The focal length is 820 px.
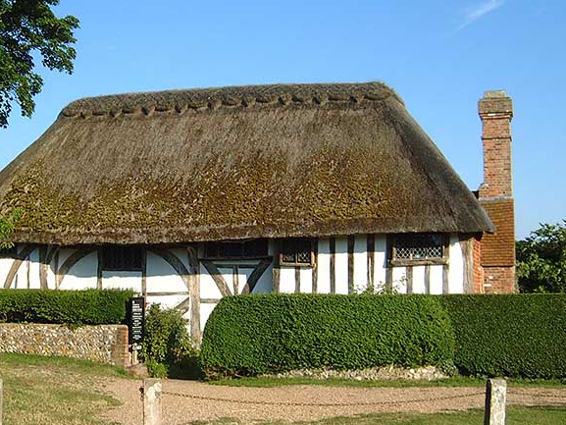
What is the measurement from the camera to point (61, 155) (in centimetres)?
2351

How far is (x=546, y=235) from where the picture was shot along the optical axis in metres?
26.2

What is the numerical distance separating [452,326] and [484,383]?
1.34 metres

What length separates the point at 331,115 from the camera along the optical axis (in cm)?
2274

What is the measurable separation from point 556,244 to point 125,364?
14264 millimetres

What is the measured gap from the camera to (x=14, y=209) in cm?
2136

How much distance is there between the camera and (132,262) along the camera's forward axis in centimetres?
2100

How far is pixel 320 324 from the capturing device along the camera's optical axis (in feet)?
56.3

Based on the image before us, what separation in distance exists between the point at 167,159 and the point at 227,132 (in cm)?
187

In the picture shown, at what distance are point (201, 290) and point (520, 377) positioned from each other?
7812 mm

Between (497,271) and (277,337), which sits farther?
(497,271)

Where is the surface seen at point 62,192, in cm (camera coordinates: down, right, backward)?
(-53, -596, -2191)

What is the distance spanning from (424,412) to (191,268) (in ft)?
28.3

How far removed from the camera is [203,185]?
21119 millimetres

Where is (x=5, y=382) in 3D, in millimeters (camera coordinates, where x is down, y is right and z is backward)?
(3082, -5043, -14647)

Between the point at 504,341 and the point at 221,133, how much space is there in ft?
32.1

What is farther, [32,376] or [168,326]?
[168,326]

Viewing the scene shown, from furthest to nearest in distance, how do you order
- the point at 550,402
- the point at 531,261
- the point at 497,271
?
the point at 531,261
the point at 497,271
the point at 550,402

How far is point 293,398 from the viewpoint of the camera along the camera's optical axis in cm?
1522

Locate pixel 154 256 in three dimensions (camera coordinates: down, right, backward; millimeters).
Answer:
(1126, -3279, -20759)

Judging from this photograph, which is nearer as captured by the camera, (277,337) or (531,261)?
(277,337)

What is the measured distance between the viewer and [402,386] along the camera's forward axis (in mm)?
16722

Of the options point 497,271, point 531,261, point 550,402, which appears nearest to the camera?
point 550,402
